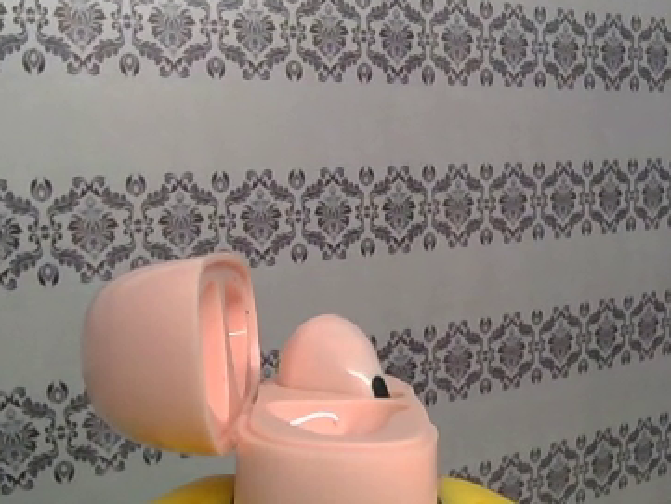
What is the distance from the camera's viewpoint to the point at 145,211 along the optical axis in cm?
49.9

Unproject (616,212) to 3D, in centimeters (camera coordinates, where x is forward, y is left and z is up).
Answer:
(70.9, -27.2, 3.8)

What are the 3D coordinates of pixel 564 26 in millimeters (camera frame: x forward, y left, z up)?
(656, -205, 201)

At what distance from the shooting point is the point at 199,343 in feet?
0.249

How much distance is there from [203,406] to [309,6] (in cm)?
50.4

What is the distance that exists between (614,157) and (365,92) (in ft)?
0.915

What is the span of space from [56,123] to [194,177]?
0.097 metres

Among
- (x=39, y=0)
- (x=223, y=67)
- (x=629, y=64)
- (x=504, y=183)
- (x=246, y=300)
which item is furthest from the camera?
(x=629, y=64)

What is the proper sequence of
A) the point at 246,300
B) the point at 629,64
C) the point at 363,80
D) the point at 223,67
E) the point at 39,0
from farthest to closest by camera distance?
the point at 629,64 → the point at 363,80 → the point at 223,67 → the point at 39,0 → the point at 246,300

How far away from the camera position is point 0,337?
1.518 feet

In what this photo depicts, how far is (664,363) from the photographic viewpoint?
76.4 cm

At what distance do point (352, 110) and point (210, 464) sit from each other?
11.30 inches

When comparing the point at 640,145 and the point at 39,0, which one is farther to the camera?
the point at 640,145

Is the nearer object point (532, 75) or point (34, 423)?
point (34, 423)

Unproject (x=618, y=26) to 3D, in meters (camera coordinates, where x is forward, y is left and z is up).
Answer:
(0.687, -0.265, 0.211)

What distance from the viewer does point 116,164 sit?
1.596 feet

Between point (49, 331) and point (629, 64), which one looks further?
point (629, 64)

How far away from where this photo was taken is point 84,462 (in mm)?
495

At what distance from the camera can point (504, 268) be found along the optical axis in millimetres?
651

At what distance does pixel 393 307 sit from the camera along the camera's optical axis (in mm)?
600

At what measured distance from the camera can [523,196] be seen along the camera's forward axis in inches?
25.71

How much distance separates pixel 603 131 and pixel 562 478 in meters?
0.337

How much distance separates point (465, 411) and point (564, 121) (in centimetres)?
27.6
